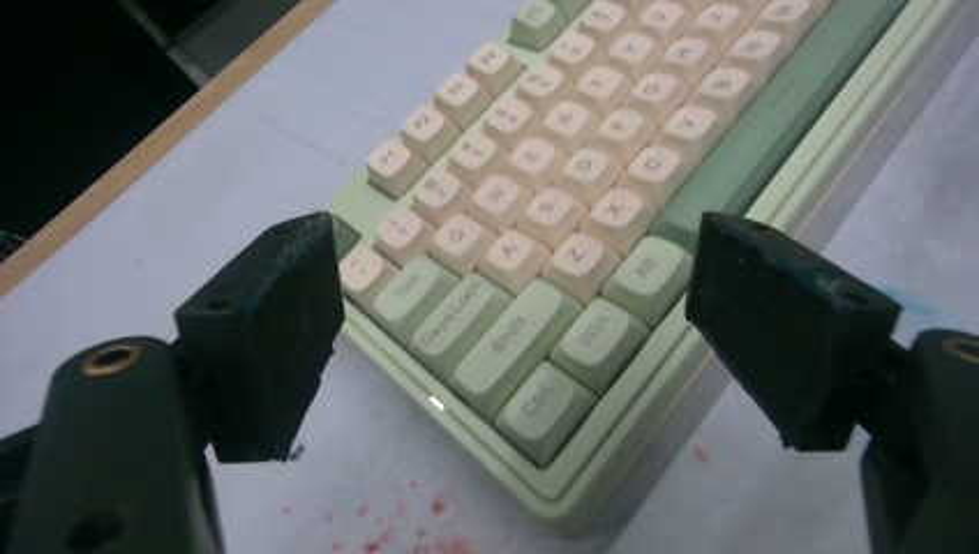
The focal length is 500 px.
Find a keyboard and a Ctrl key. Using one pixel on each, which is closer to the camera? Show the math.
Keyboard: at (640, 114), depth ≈ 16.8 cm
Ctrl key: at (548, 407), depth ≈ 12.4 cm
Compare the depths: 12.4 < 16.8
Closer: Ctrl key
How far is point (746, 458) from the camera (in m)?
0.130
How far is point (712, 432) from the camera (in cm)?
13.5
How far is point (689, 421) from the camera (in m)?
0.139
